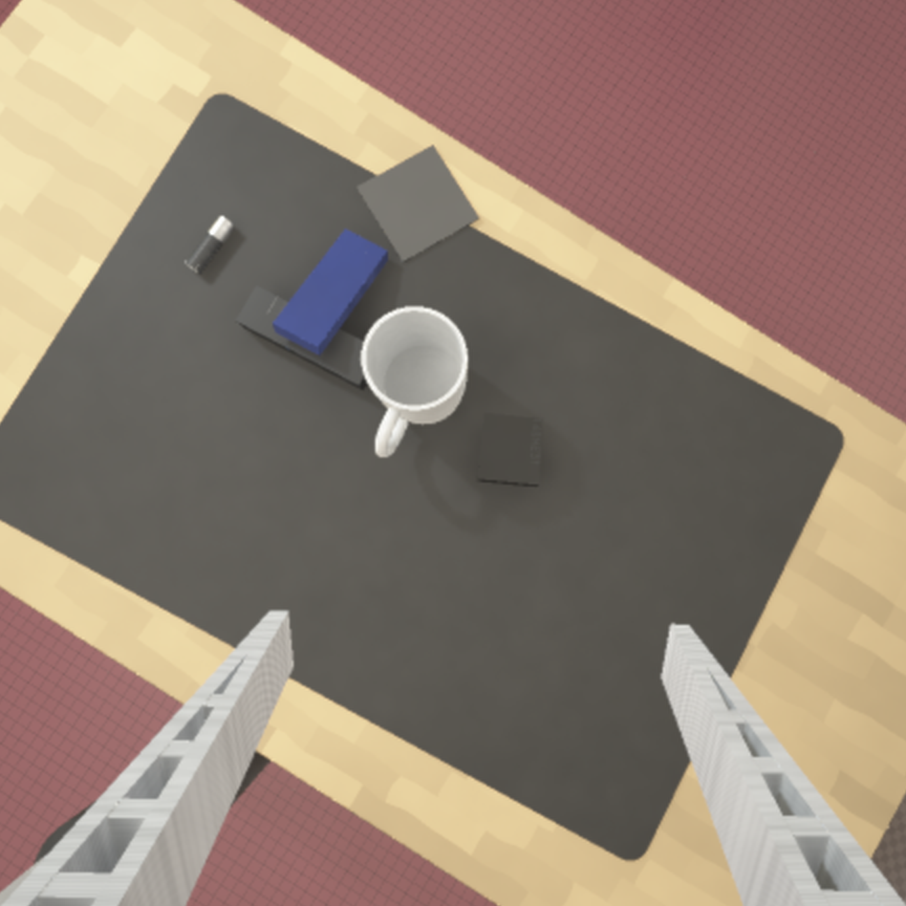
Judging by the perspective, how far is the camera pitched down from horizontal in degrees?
83 deg
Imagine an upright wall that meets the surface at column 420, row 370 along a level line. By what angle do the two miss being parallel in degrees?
90 deg
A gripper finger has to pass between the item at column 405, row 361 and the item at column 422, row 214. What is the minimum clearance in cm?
7 cm
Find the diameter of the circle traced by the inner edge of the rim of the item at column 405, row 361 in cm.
7 cm
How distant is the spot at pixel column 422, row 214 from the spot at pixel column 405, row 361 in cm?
13 cm
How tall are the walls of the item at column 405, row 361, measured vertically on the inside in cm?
7 cm
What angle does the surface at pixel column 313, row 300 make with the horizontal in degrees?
16 deg
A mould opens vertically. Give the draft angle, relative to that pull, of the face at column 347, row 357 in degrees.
90 deg
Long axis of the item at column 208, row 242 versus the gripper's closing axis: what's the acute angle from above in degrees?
59 deg
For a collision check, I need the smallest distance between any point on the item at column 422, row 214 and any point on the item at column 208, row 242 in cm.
11 cm
